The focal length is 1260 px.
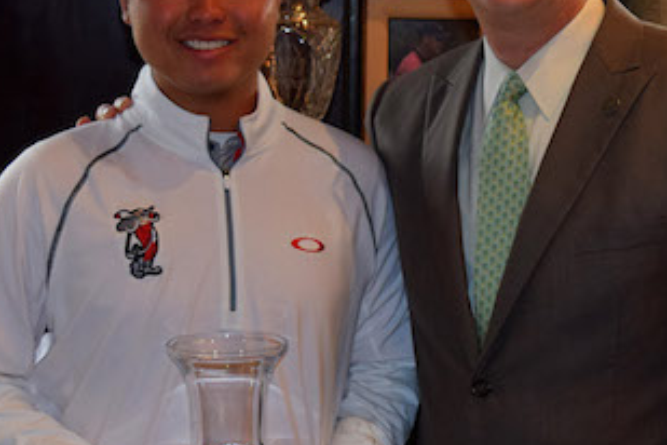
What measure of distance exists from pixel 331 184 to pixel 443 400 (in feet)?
1.04

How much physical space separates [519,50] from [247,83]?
363 mm

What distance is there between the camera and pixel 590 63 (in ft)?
5.17

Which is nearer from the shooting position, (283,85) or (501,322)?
(501,322)

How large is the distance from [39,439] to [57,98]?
1538 millimetres

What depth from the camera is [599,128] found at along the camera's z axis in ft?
5.04

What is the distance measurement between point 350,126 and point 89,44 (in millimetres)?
622

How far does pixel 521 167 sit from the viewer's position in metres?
1.60

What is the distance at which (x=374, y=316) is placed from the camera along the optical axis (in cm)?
171

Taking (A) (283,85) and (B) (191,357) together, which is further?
(A) (283,85)

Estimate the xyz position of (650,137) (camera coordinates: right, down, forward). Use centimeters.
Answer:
(38, -10, 151)

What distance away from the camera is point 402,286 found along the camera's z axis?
5.69 ft

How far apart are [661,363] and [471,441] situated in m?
0.25

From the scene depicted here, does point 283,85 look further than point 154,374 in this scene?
Yes

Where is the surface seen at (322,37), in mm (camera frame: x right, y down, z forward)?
(-21, -366, 2482)

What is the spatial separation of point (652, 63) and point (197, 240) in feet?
1.99

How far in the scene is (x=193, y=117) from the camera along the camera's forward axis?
162 cm

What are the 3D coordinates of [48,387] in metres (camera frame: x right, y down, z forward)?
(-0.35, 0.20, 1.58)

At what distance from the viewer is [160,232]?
1.55 meters

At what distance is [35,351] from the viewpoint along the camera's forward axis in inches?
63.2

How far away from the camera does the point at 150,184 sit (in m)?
1.59
